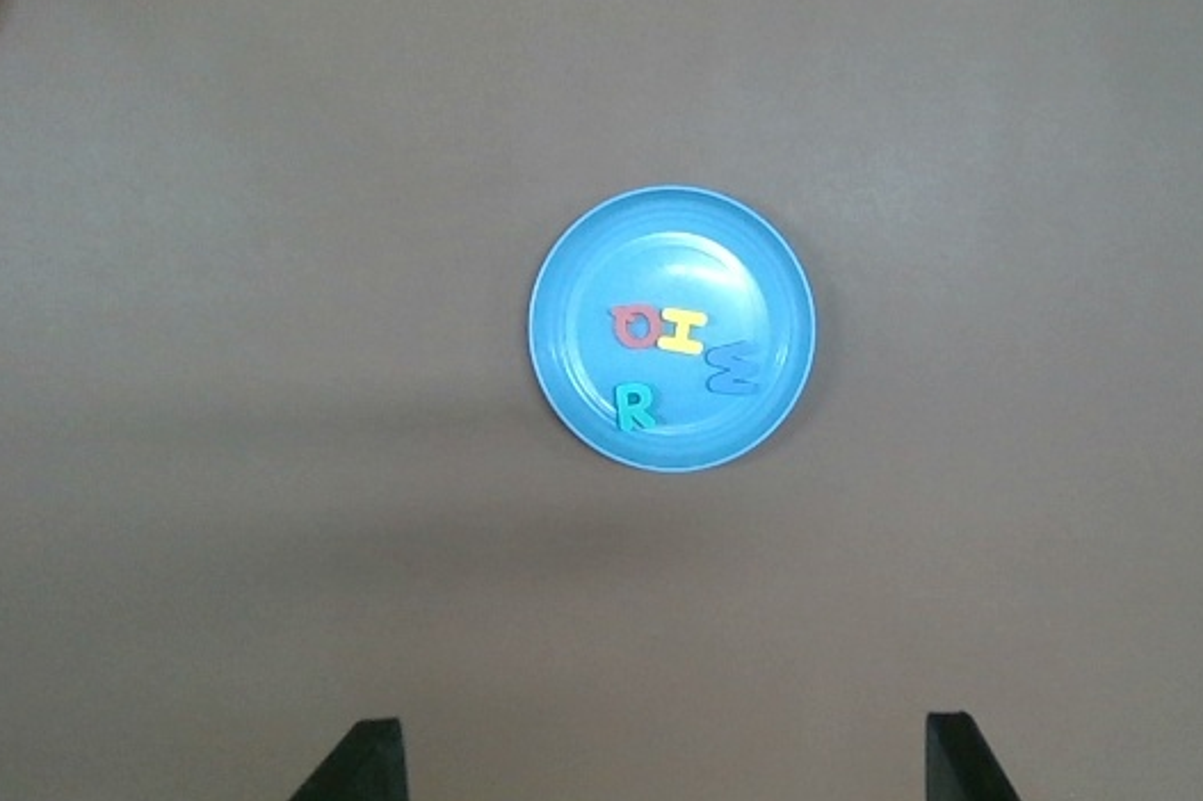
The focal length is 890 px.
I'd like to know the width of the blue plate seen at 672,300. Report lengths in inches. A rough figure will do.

~8 in

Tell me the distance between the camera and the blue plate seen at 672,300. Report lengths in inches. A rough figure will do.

~25 in

